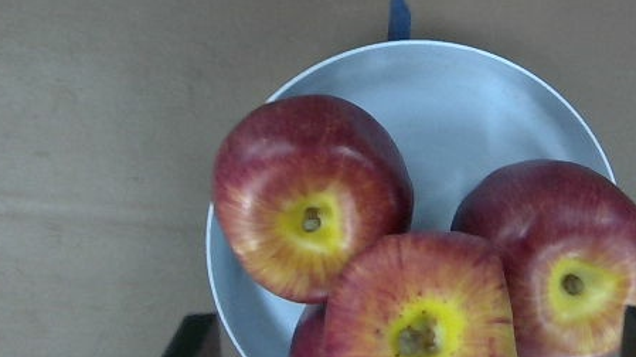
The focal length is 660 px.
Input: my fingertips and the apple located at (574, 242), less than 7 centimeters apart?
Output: no
